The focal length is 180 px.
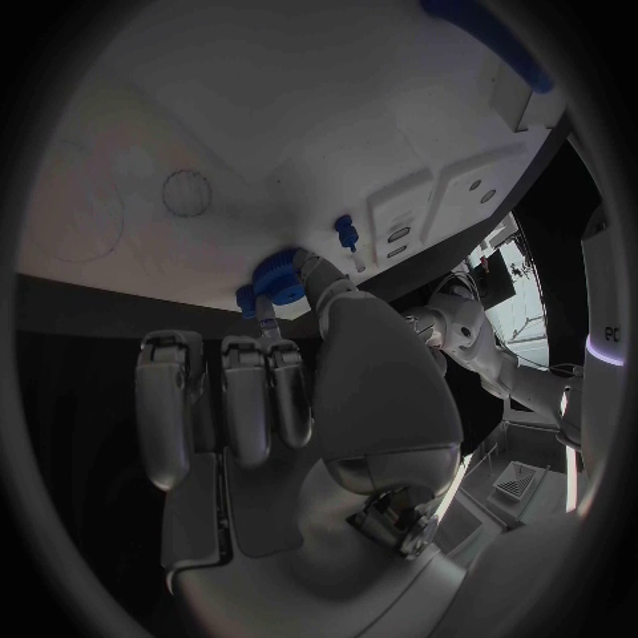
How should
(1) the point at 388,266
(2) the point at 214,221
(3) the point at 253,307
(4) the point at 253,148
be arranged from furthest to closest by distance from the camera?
(1) the point at 388,266
(3) the point at 253,307
(2) the point at 214,221
(4) the point at 253,148

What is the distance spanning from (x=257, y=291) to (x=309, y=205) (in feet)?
0.239

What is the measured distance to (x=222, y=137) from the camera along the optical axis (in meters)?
0.045

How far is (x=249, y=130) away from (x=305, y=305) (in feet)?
0.739

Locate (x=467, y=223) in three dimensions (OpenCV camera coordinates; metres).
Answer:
(0.216, -0.107, 0.185)

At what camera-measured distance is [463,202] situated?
13.0cm

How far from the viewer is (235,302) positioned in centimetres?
17.0

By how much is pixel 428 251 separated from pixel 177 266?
0.331m

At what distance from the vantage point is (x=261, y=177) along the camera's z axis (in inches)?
2.71

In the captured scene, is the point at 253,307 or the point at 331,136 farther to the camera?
the point at 253,307

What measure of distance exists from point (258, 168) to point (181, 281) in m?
0.087

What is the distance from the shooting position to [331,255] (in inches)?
6.55

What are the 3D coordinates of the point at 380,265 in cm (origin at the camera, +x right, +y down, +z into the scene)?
(8.7, -5.5, 22.0)

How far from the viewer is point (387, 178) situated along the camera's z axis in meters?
0.098

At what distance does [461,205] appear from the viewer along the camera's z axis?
135mm

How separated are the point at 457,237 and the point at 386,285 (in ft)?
0.539

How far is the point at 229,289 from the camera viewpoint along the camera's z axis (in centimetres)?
14.3

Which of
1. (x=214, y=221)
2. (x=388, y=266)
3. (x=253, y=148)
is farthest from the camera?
(x=388, y=266)

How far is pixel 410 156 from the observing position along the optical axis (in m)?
0.083

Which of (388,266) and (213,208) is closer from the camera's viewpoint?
(213,208)

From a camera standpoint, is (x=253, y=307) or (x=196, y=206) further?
(x=253, y=307)

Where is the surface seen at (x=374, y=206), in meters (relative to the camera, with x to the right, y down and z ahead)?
(0.042, -0.062, 0.112)

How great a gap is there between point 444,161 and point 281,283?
0.484 feet
